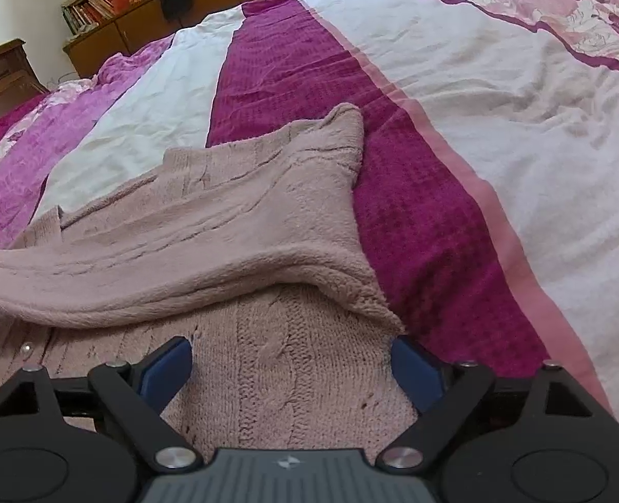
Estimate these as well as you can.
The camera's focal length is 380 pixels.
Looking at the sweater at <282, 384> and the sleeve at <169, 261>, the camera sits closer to the sweater.
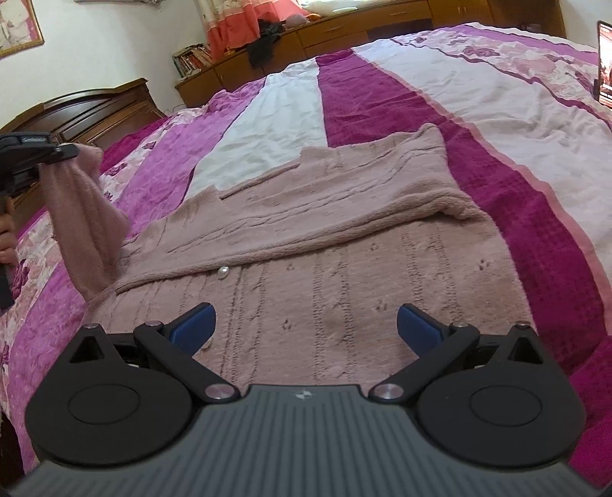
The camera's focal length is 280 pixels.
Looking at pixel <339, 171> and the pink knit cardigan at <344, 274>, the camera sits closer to the pink knit cardigan at <344, 274>.
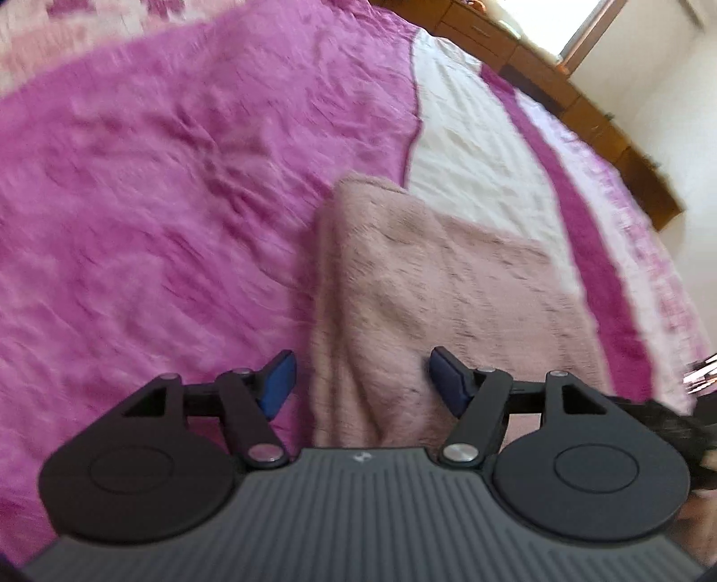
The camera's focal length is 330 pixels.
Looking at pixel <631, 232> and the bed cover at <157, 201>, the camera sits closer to the bed cover at <157, 201>.
